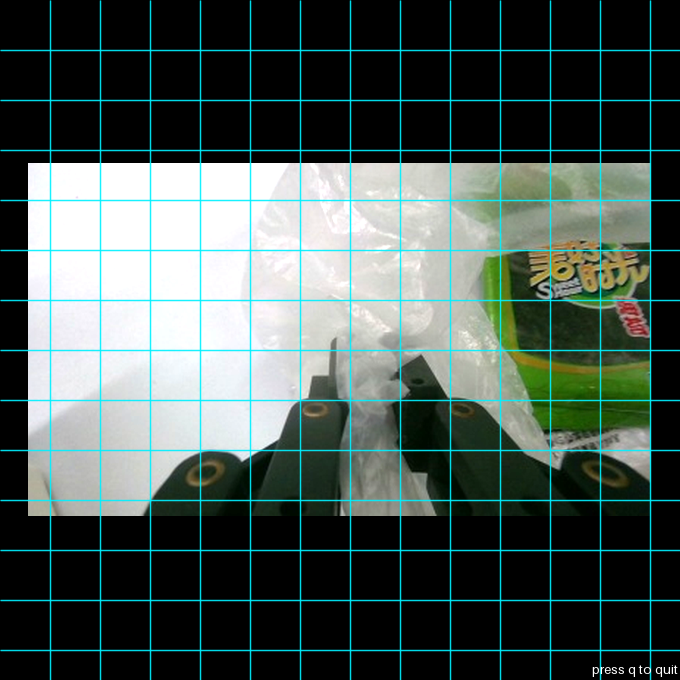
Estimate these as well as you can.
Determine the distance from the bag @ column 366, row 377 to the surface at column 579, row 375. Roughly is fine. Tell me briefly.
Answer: roughly 4 in
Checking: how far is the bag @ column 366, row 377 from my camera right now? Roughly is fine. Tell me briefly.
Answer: Its depth is about 3 in.
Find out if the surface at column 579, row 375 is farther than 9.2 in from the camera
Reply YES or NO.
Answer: NO
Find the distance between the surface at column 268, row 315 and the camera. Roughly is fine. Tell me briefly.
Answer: Close to 6 in.
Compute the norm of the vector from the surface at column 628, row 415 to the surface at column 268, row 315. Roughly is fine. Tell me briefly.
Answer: approx 6 in
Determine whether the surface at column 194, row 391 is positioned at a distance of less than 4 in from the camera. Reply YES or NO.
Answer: NO
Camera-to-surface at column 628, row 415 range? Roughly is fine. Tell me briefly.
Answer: I'd estimate 5 in.
